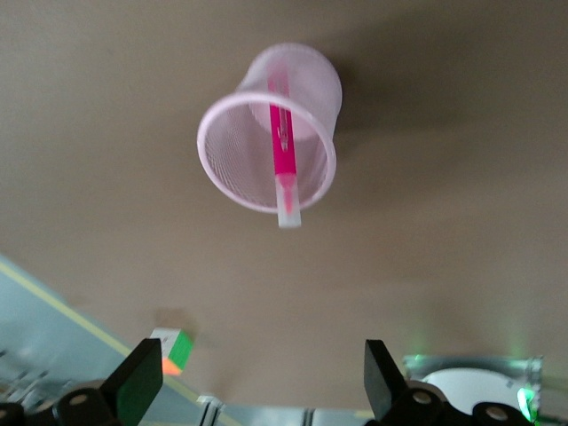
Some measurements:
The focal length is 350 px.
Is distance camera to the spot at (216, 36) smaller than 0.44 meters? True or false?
true
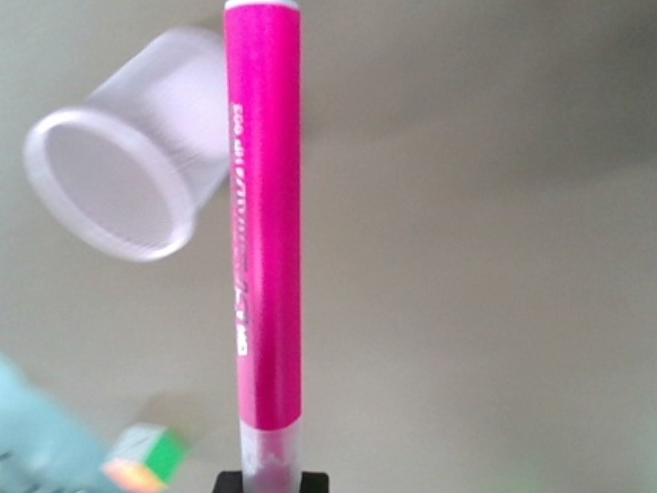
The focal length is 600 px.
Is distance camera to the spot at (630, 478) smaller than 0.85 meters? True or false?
true
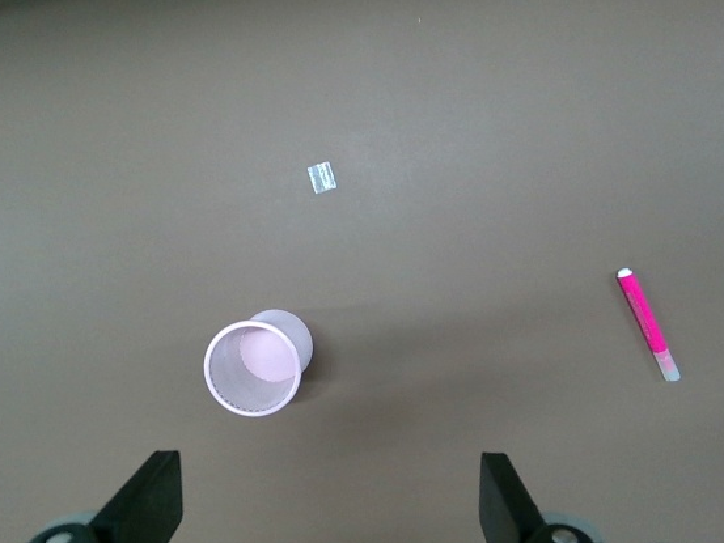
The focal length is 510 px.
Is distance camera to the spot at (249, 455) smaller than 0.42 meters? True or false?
false
